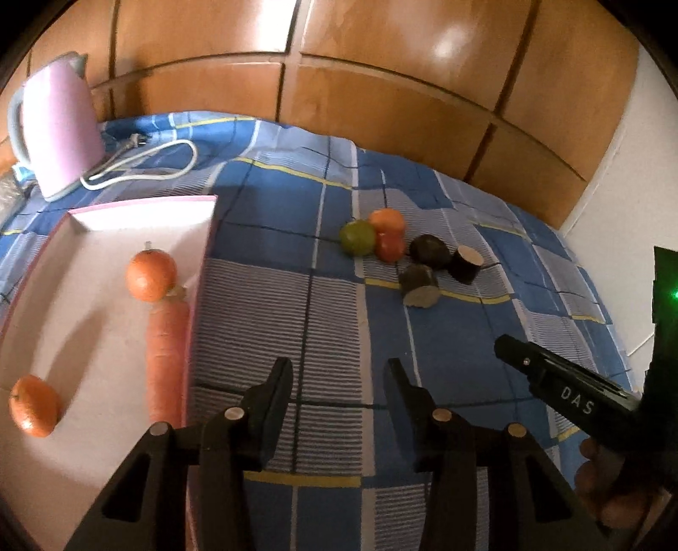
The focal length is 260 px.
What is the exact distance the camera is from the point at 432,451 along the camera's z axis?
6.1 centimetres

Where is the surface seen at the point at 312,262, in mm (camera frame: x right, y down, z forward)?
(-20, -28, 218)

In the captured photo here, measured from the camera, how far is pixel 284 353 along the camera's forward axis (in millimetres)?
159

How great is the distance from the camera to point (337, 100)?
34.7 cm

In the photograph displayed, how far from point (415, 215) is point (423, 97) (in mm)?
256

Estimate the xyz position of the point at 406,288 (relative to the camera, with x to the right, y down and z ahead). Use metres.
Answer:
(0.054, -0.005, 0.197)

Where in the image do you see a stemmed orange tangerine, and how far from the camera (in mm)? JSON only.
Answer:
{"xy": [151, 274], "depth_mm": 132}

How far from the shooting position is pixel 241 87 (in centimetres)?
31.3

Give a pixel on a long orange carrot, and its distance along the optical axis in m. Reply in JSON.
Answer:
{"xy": [166, 360], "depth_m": 0.111}

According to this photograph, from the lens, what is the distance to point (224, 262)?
19.5cm

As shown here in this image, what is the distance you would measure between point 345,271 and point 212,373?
0.134 m

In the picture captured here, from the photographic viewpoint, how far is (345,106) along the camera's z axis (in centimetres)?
35.6

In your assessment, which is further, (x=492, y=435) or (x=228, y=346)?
(x=228, y=346)

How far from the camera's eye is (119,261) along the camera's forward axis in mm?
165

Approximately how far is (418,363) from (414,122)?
415mm

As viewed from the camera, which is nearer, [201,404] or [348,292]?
[201,404]

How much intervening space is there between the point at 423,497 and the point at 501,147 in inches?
22.66

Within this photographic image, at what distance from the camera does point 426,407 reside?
0.078 meters

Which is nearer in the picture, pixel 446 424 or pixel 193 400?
pixel 446 424
